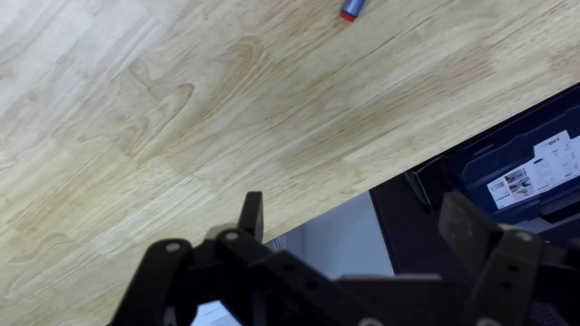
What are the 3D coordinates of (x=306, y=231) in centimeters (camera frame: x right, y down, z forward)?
(6.0, 26.3, 130.4)

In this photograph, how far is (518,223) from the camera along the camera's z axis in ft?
2.754

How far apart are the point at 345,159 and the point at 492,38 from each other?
0.219 metres

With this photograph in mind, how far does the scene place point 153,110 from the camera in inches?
16.31

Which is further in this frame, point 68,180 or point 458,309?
point 68,180

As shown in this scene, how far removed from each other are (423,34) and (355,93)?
96mm

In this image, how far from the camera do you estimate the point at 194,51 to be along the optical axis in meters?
0.374

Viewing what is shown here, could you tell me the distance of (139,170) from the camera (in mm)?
466

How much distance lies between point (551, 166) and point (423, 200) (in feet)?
0.931

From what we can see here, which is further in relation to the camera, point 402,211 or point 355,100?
point 402,211

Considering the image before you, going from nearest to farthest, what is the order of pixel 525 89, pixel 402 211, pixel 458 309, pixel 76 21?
pixel 458 309
pixel 76 21
pixel 525 89
pixel 402 211

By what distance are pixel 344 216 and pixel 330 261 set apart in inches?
7.26

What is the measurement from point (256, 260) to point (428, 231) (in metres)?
1.008

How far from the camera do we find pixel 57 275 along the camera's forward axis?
0.593 metres

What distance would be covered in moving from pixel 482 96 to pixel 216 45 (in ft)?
1.065

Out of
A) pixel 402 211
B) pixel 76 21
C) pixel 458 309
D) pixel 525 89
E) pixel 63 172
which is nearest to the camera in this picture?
pixel 458 309

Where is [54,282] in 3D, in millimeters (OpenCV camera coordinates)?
(-431, 214, 605)

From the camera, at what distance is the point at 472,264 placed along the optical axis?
0.443ft

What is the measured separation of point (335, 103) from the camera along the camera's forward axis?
16.22 inches

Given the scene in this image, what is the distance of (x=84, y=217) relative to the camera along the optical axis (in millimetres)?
515

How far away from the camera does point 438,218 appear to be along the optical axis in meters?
0.989

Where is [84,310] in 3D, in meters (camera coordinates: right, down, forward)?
(-0.408, 0.288, 0.657)

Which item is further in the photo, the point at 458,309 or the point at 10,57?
the point at 10,57
